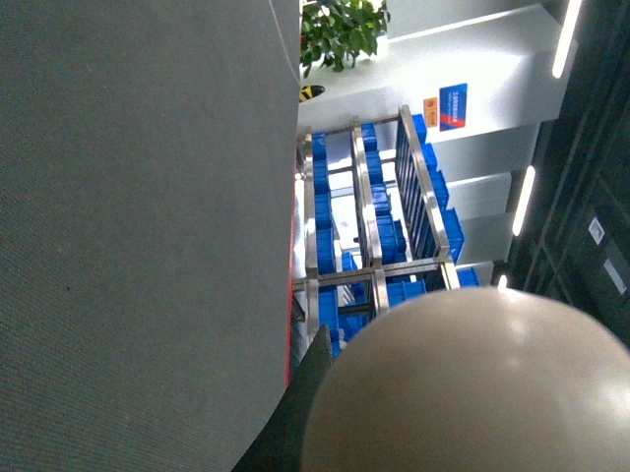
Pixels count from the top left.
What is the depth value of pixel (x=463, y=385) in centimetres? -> 6.9 cm.
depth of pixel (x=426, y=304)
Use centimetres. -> 8.6 cm.
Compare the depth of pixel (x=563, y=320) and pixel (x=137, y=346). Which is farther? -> Pixel (x=137, y=346).
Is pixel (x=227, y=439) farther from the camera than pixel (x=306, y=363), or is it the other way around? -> Pixel (x=227, y=439).
